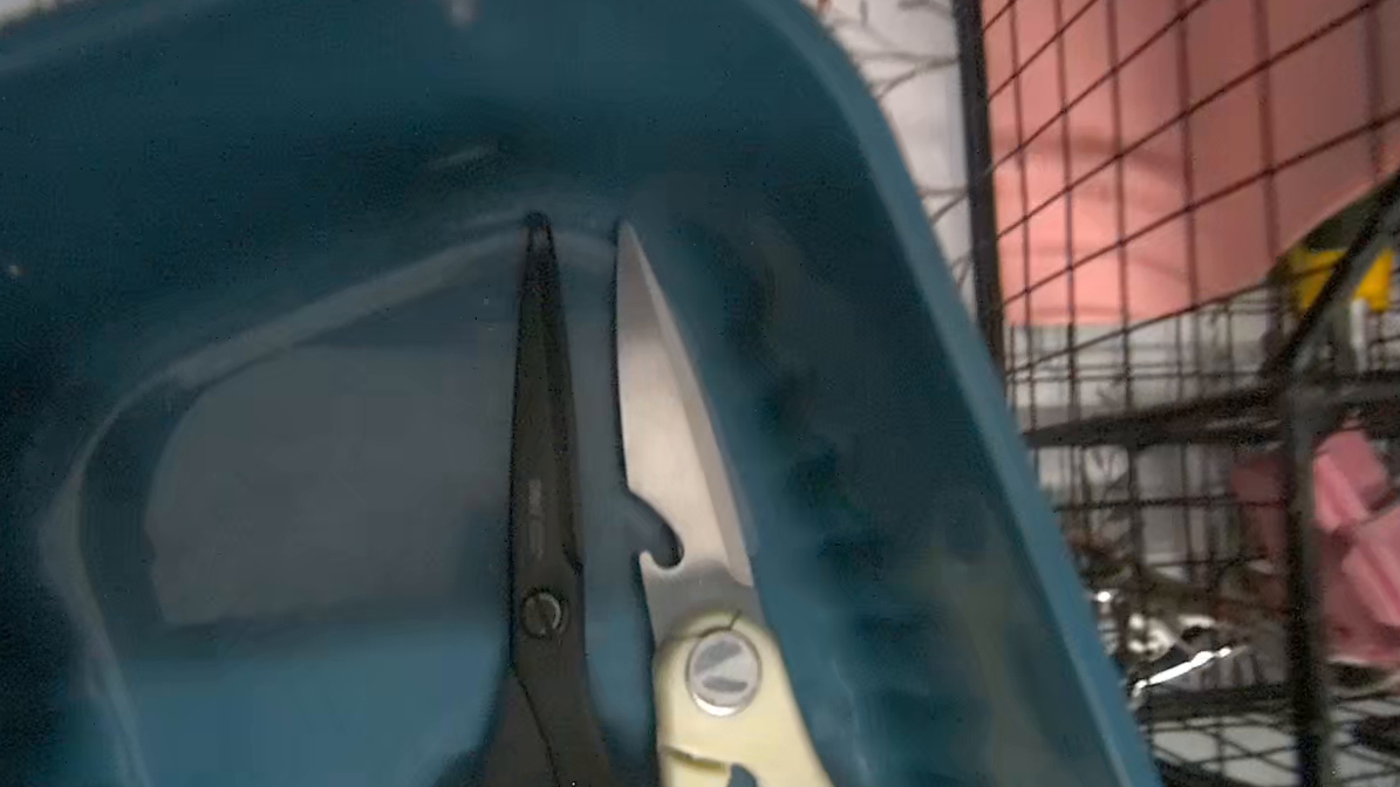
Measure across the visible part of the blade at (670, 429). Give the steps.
Physical size ≈ 7.2 cm
Edges: (637, 239), (703, 612)
Size in the image = √((703 − 637)² + (612 − 239)²) = 379 px
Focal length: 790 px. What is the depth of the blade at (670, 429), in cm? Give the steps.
Distance = focal length × physical size / size in the image = 790 × 7.2 / 379 = 15.0 cm
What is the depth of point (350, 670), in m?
0.154
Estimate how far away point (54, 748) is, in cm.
13.7
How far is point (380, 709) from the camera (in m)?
0.154
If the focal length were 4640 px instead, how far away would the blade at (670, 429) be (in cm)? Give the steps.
Distance = focal length × physical size / size in the image = 4640 × 7.2 / 379 = 88.1 cm
